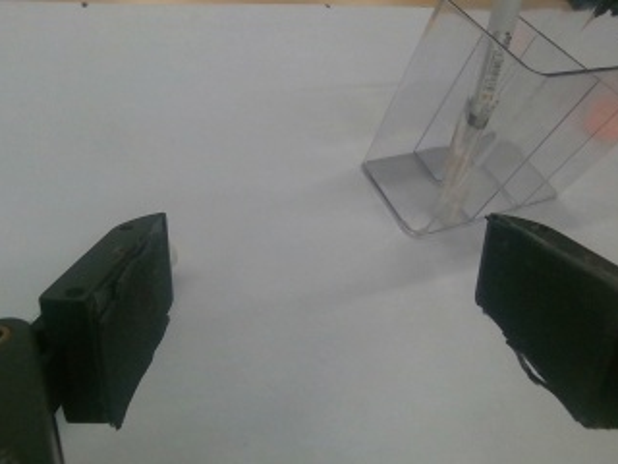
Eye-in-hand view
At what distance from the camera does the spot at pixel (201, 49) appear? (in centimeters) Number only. 29.0
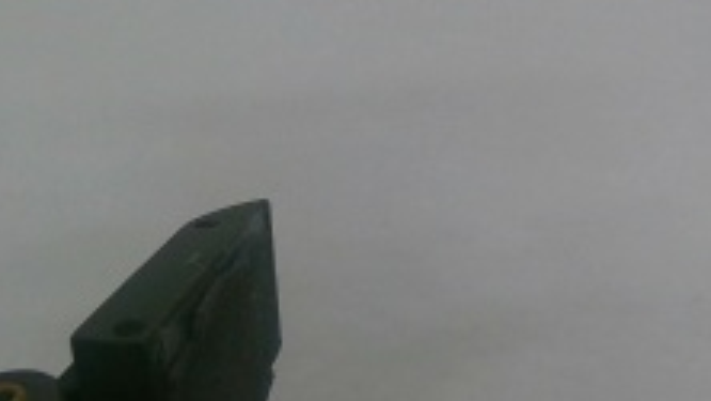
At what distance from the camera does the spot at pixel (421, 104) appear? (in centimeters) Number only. 17.8
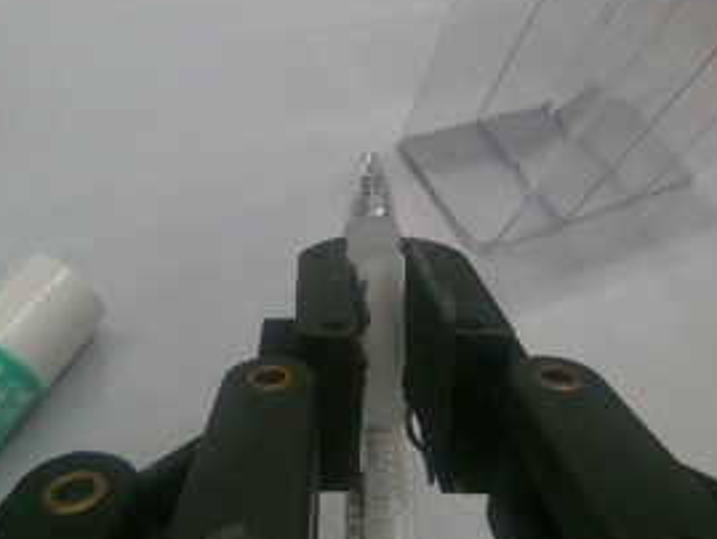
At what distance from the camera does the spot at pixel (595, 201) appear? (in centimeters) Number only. 22.0
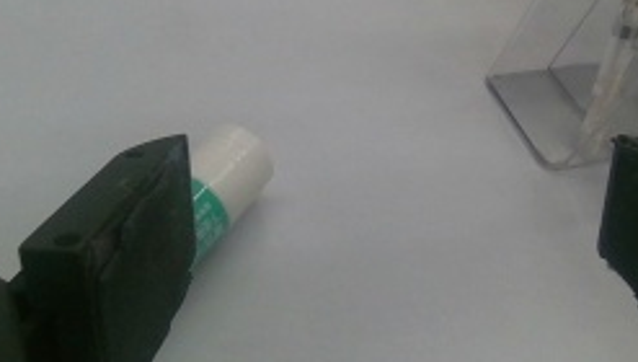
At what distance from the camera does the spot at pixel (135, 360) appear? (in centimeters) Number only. 7.3
